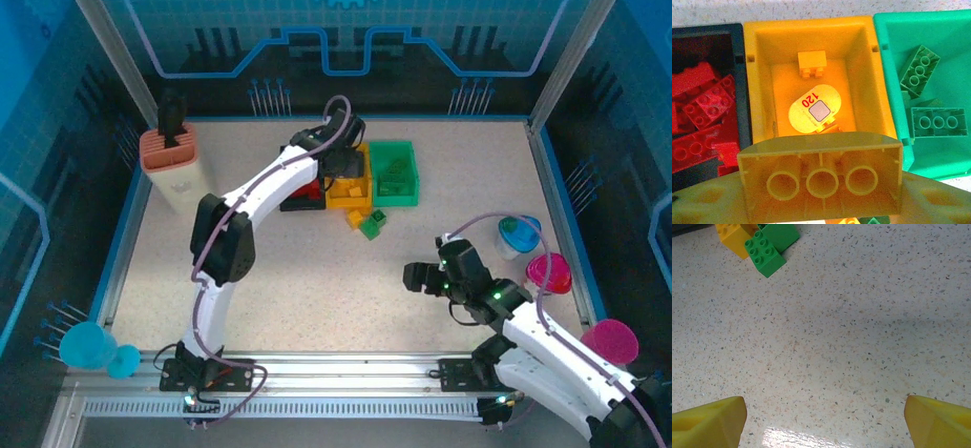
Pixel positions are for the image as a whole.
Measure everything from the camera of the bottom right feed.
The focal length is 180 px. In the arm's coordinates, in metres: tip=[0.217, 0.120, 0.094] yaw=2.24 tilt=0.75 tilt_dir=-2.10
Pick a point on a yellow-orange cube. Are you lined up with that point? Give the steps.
Yellow-orange cube: at (735, 237)
Where the gripper would land if lowered vertically: (853, 394)
Error right in the picture ≈ -0.126 m
Error up in the picture ≈ 0.181 m
Picture right, in the arm's axes = (cos(yaw), sin(yaw)) = (cos(2.24), sin(2.24)) = (-0.620, 0.784)
Picture up, in the arm's axes = (-sin(yaw), cos(yaw)) = (-0.784, -0.620)
Move = error right × picture right + error up × picture up = -0.126 × (-0.620, 0.784) + 0.181 × (-0.784, -0.620) = (-0.064, -0.211) m
New position = tip + move = (0.217, 0.120) + (-0.064, -0.211) = (0.153, -0.091) m
Distance to move = √((-0.064)² + (-0.211)²) = 0.220 m
Lined up (within 0.02 m)? 0.220 ≥ 0.02, so no
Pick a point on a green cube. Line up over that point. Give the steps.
Green cube: at (765, 254)
Where the gripper would land if lowered vertically: (853, 394)
Error right in the picture ≈ -0.088 m
Error up in the picture ≈ 0.154 m
Picture right, in the arm's axes = (cos(yaw), sin(yaw)) = (cos(2.24), sin(2.24)) = (-0.620, 0.784)
Picture up, in the arm's axes = (-sin(yaw), cos(yaw)) = (-0.784, -0.620)
Move = error right × picture right + error up × picture up = -0.088 × (-0.620, 0.784) + 0.154 × (-0.784, -0.620) = (-0.066, -0.164) m
New position = tip + move = (0.217, 0.120) + (-0.066, -0.164) = (0.151, -0.044) m
Distance to move = √((-0.066)² + (-0.164)²) = 0.177 m
Lined up already (within 0.02 m)? 0.177 ≥ 0.02, so no
